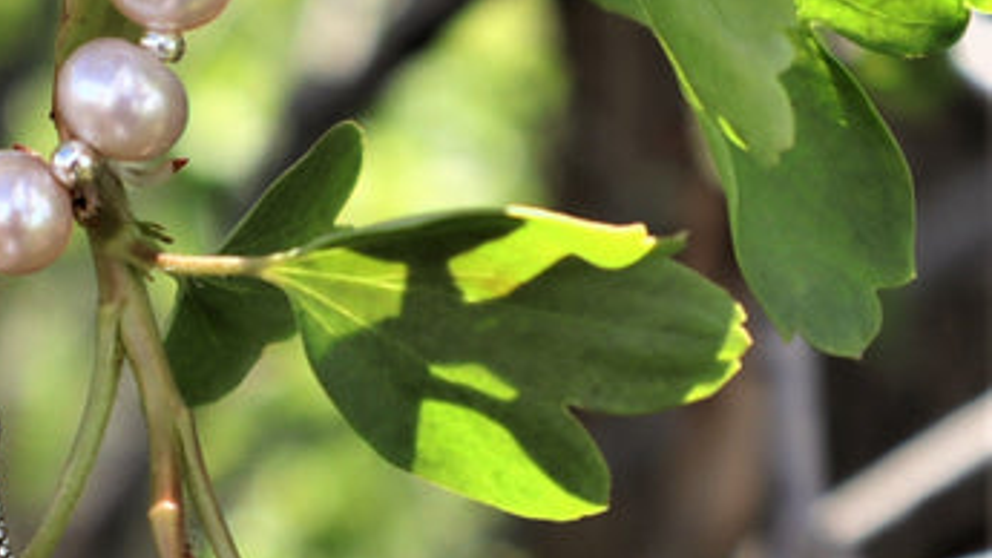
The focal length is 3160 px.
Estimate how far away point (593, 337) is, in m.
0.19
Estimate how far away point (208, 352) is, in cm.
20.8
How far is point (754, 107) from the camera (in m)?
0.18
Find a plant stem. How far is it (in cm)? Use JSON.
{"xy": [191, 464], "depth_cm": 19.3}
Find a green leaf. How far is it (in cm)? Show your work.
Pixel: (504, 343)
Edge pixels: (303, 332), (740, 355)
Size in the image = sqrt((740 - 303)^2 + (355 - 332)^2) = 438 px
Physical size ≈ 2.6 cm
Depth = focal length * physical size / size in the image = 3160 * 2.6 / 438 = 18.8 cm
